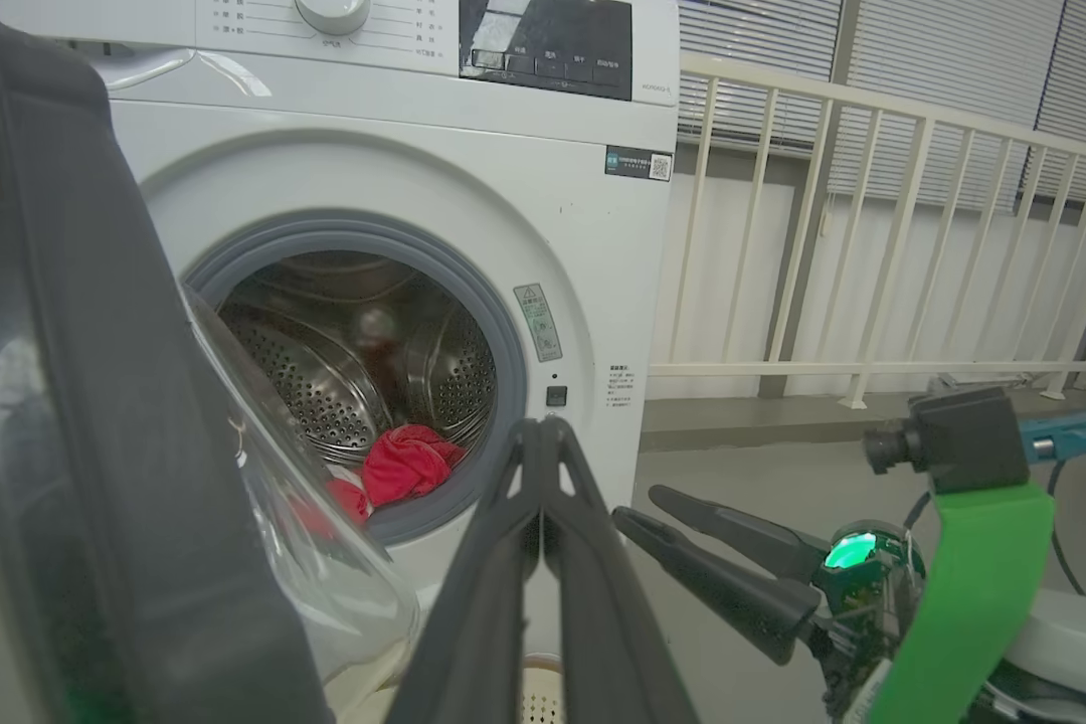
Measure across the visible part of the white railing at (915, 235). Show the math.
Physical span: about 76.2 cm
Edges: (894, 373), (936, 106)
Span in the image = sqrt((936 - 894)^2 + (373 - 106)^2) = 270 px
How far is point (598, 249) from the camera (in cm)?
44.9
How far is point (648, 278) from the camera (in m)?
0.470
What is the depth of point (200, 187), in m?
0.371
